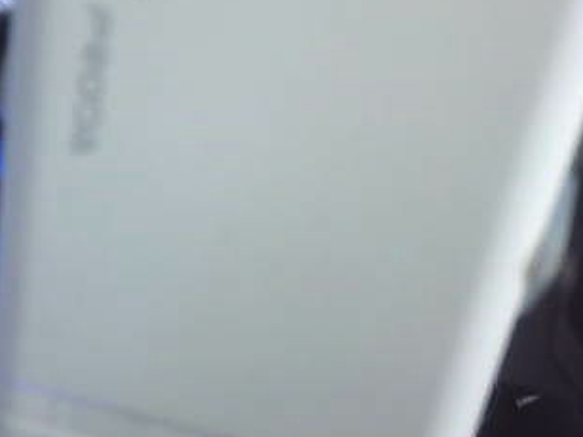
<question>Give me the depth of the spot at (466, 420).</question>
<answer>approximately 84 millimeters</answer>
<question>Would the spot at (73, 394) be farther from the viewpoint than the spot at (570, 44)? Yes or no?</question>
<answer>yes</answer>
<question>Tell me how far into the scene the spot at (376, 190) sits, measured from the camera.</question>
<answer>approximately 70 millimeters</answer>
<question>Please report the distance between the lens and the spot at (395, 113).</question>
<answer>approximately 67 millimeters</answer>
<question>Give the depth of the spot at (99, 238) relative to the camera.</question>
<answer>approximately 74 millimeters</answer>
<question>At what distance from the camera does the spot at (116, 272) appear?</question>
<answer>approximately 77 millimeters</answer>
